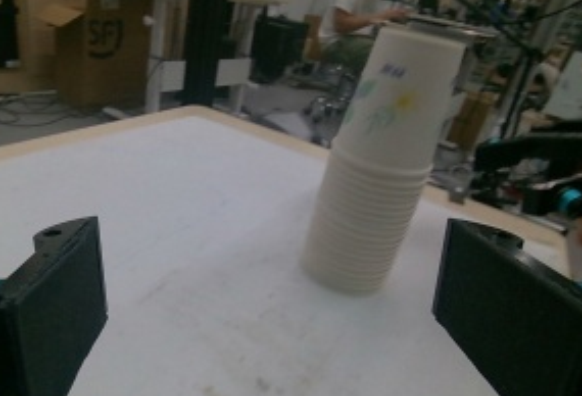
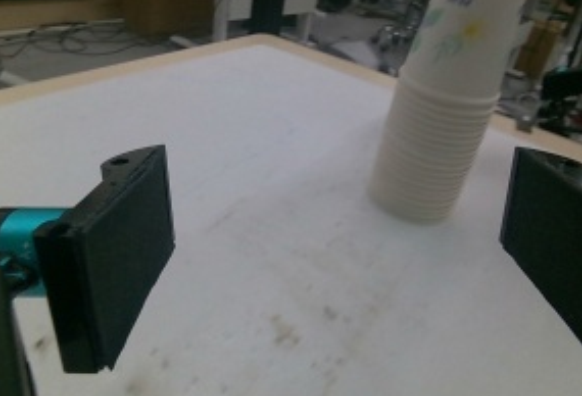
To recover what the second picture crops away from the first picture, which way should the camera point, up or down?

up

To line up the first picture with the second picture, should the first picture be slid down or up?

up

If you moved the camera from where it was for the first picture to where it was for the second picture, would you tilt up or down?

down

